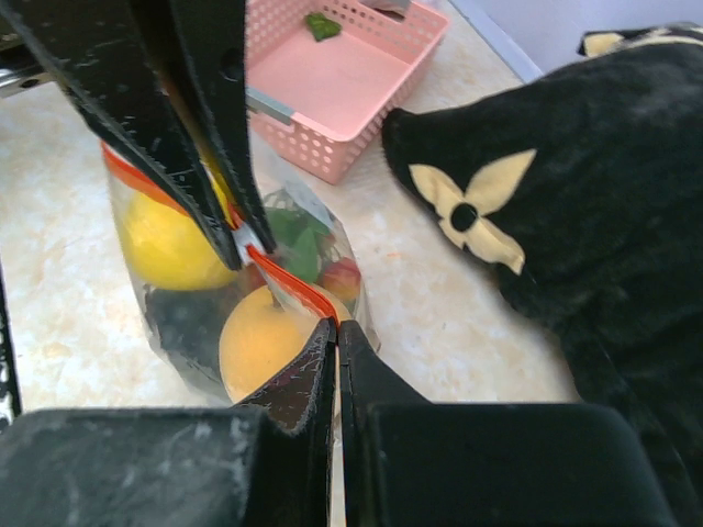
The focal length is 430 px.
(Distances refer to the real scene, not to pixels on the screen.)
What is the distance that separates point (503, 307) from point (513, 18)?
0.52 metres

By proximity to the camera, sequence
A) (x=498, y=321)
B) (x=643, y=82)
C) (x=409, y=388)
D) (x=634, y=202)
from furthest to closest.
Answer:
(x=498, y=321), (x=643, y=82), (x=634, y=202), (x=409, y=388)

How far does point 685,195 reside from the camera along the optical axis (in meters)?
0.32

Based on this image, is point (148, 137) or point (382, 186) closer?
point (148, 137)

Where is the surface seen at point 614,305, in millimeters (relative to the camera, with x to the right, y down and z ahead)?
(215, 32, 348)

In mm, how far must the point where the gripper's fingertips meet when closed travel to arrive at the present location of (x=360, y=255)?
308

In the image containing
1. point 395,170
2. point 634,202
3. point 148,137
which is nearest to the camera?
point 148,137

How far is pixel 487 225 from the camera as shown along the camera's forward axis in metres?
0.42

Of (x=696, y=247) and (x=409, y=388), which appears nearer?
(x=409, y=388)

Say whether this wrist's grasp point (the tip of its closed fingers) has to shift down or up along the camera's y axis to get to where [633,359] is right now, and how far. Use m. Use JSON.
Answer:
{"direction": "down", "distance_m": 0.054}

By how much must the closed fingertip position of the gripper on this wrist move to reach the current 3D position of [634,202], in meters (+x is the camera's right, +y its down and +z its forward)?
(0.225, -0.071, 0.184)

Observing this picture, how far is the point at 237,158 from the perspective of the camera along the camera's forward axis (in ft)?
0.44

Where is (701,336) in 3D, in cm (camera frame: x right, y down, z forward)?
(25.1, 5.0, 30.4)

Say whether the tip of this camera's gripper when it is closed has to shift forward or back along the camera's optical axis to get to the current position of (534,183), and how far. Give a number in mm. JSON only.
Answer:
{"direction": "forward", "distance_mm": 230}

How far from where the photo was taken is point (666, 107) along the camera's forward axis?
34.2 cm

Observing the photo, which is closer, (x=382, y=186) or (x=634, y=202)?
(x=634, y=202)

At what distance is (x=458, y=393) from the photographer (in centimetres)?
39.9

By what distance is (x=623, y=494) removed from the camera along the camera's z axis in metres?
0.03

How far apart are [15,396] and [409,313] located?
1.116 ft

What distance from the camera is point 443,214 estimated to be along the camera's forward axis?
452mm

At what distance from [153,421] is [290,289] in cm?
12.8

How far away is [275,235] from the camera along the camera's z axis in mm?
188

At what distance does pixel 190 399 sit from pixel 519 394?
29.8cm

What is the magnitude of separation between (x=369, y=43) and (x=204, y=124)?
592 mm

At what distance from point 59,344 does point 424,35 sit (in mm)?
564

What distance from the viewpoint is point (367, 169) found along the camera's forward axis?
20.32 inches

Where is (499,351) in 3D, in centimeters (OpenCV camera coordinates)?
(14.7, 8.4, 42.8)
